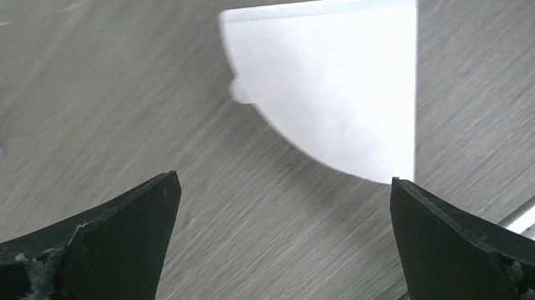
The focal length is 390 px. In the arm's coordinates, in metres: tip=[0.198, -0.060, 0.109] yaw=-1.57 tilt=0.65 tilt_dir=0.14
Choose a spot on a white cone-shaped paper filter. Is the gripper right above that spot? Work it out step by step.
White cone-shaped paper filter: at (322, 52)
Going straight down, the gripper lands at: (300, 131)
Offset right in the image ~ 0.012 m
Offset up in the image ~ 0.049 m
Image right, in the arm's axes = (cos(yaw), sin(yaw)) = (cos(-1.57), sin(-1.57)) = (0.001, -1.000)
Image up, in the arm's axes = (-sin(yaw), cos(yaw)) = (1.000, 0.001)
Move = offset right * image right + offset up * image up = 0.012 * (0.001, -1.000) + 0.049 * (1.000, 0.001) = (0.049, -0.012) m
Goal = tip + move = (0.198, -0.060) + (0.049, -0.012) = (0.247, -0.072) m
Distance to move = sqrt(0.049**2 + (-0.012)**2) = 0.050 m
Lined up (within 0.02 m)? 0.050 >= 0.02, so no
